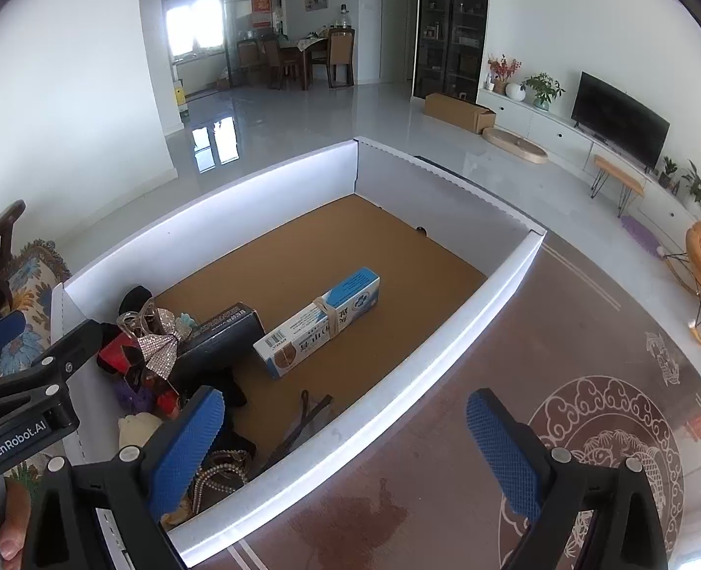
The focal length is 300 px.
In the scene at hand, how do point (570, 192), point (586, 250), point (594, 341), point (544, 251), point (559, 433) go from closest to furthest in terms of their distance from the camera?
1. point (559, 433)
2. point (594, 341)
3. point (544, 251)
4. point (586, 250)
5. point (570, 192)

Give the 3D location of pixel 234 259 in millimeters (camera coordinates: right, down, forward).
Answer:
(-153, -36, 381)

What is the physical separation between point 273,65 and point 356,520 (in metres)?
4.74

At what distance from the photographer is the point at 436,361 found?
0.598ft

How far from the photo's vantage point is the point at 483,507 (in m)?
0.19

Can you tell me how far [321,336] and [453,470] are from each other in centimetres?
17.5

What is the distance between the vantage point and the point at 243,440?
22.3 centimetres

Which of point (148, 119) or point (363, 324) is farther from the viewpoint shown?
point (148, 119)

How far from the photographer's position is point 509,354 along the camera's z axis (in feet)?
0.96

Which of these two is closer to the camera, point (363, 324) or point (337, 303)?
point (337, 303)

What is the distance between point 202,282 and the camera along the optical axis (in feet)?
1.16

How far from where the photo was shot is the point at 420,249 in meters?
0.39

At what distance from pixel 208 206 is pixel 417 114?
2.97 m

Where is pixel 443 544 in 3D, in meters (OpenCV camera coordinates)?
(0.078, 0.207, 0.167)

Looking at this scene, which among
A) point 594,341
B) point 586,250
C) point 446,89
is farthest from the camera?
point 446,89

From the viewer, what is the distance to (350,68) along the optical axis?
11.344 feet

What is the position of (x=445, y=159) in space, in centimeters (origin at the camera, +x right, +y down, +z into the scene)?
(66.1, -88.3, 190.9)

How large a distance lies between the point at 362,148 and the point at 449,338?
338 mm

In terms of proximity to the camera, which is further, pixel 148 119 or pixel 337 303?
pixel 148 119

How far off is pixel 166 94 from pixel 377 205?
324.5 centimetres

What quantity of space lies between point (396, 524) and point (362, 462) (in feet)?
0.20

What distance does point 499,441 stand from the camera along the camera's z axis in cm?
7.5

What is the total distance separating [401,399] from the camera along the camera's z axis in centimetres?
17.2
